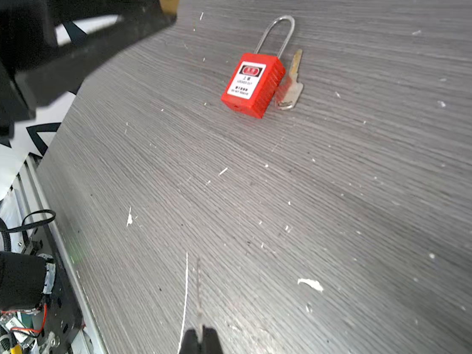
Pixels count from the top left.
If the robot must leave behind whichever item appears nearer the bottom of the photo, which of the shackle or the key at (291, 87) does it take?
the shackle
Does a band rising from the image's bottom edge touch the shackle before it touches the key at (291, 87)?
no
